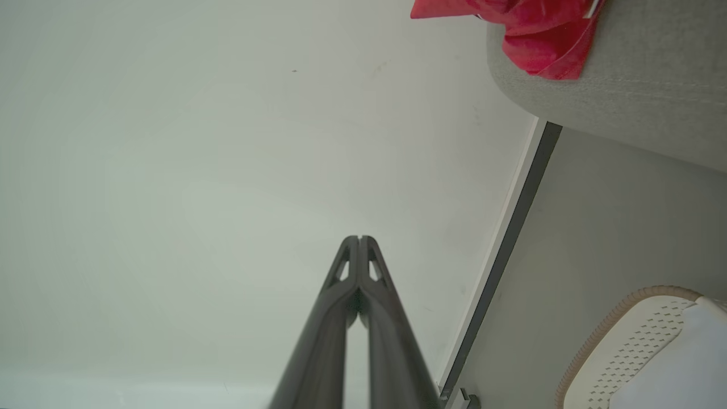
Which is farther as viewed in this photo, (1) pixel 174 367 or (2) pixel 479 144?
(1) pixel 174 367

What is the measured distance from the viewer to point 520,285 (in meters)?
0.734

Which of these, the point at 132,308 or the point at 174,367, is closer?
the point at 132,308

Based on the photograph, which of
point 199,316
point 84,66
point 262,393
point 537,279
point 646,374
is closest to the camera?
point 646,374

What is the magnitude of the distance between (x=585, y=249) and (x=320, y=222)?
0.580 meters

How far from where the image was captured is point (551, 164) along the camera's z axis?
2.131ft

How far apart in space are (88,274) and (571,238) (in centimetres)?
119.5

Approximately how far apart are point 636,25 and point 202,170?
2.275 feet

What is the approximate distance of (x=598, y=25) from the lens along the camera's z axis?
170 mm

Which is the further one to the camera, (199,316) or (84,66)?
(199,316)

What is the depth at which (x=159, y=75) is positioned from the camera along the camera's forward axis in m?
0.517

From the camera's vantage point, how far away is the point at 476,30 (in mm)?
521

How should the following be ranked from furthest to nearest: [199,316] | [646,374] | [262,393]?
1. [262,393]
2. [199,316]
3. [646,374]

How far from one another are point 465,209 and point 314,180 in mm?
385

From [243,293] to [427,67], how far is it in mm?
731

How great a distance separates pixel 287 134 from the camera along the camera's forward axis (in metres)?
0.590

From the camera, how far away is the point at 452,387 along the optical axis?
1.043 metres

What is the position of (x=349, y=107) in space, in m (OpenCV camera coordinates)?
(-0.028, -0.246, 0.573)

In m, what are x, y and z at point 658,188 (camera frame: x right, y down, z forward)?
(0.472, -0.060, 0.418)

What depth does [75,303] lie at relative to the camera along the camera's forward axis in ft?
2.469

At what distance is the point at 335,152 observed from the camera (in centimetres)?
61.5

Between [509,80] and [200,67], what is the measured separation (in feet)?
1.760

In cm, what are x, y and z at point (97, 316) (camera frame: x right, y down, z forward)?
(-77.9, 26.5, 77.9)
